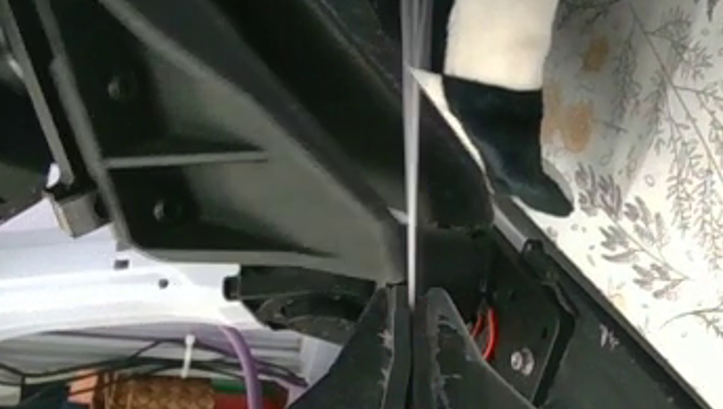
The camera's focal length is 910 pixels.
Which is the more distant of the surface at column 183, row 118 and the surface at column 457, row 198? Answer: the surface at column 183, row 118
Guess how far the surface at column 239, row 160 is from the lens. Answer: approximately 0.188 m
How far is the surface at column 221, row 397 from where the picture was taken? Answer: approximately 0.871 m
